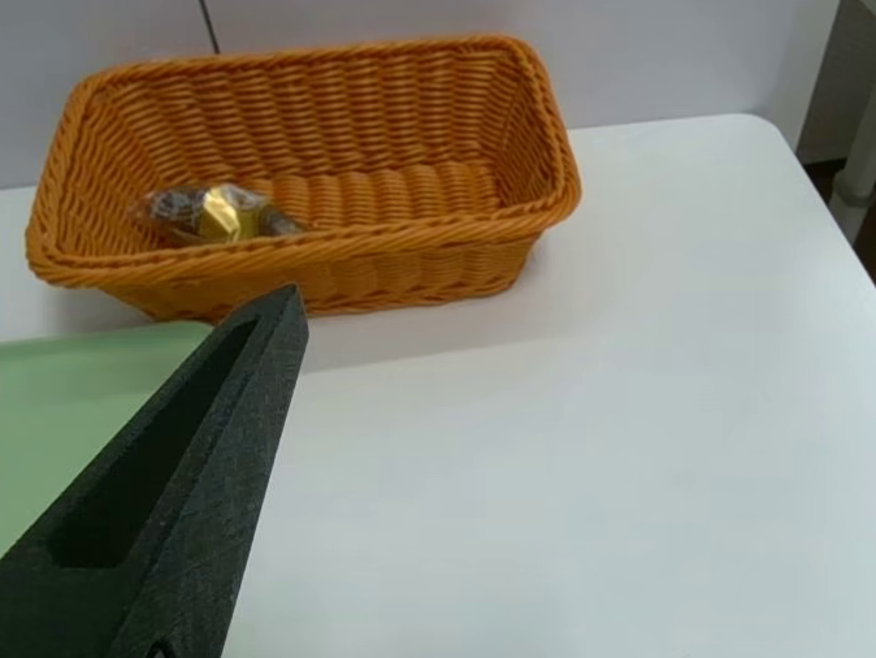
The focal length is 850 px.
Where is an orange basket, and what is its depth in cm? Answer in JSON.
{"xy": [397, 138], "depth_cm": 58.6}
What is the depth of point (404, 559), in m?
0.414
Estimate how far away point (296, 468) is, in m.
0.446
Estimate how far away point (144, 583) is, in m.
0.071
